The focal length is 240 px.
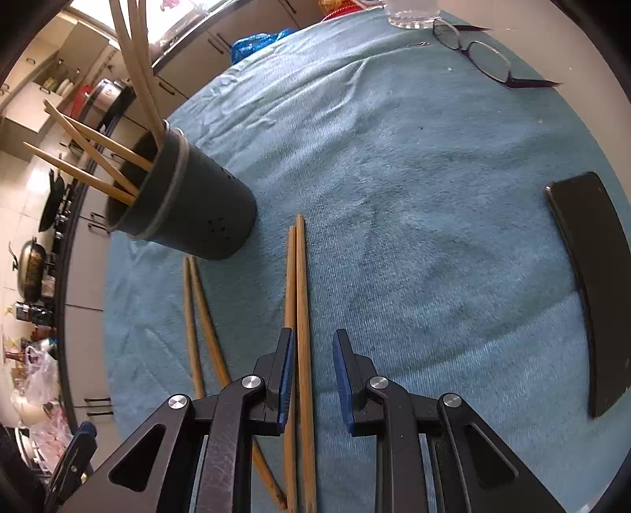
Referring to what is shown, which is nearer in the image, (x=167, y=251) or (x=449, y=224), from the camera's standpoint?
(x=449, y=224)

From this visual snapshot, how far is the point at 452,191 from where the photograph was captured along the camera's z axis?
0.422ft

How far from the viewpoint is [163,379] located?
0.678 feet

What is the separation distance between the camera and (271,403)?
0.242ft

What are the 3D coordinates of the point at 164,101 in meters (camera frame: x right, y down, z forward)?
(-0.848, -0.988, 0.940)

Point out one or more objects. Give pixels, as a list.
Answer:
- black phone [595, 284]
- clear glass [412, 14]

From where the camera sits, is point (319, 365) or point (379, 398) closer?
point (379, 398)

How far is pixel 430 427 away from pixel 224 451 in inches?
2.51

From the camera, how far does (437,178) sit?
0.134 meters

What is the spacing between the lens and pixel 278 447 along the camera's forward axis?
0.141 m

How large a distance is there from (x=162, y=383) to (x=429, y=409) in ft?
0.841

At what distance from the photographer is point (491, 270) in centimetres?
11.1

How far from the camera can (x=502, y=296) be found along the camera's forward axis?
10.5 cm

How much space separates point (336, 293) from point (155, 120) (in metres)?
0.155

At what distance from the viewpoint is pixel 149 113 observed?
3.58 inches

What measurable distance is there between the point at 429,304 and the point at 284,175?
14.6cm

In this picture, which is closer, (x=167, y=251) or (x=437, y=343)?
(x=437, y=343)

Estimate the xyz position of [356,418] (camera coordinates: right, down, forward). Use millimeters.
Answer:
(15, 47, 67)
